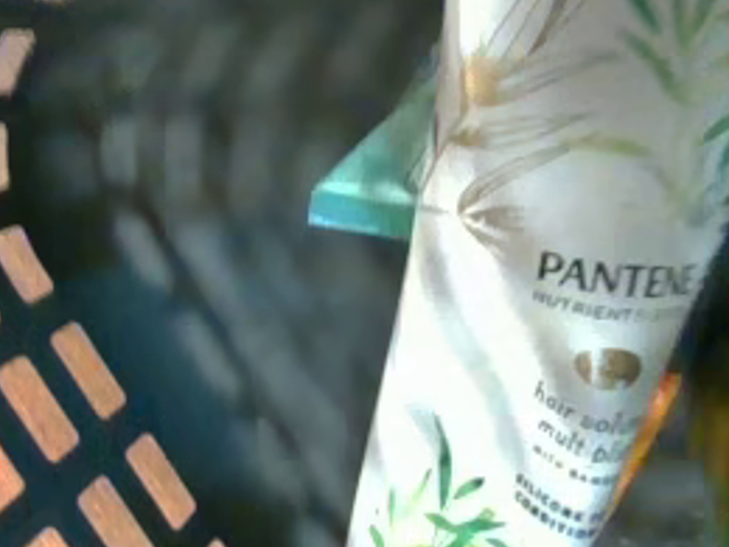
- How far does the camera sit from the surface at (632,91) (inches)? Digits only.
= 5.8
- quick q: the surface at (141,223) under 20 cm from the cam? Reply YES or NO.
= NO
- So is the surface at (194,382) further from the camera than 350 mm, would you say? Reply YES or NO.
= NO
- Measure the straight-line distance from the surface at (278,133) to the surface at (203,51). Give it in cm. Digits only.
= 2.8
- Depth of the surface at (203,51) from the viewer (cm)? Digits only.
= 23.1
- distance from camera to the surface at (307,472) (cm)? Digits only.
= 25.6
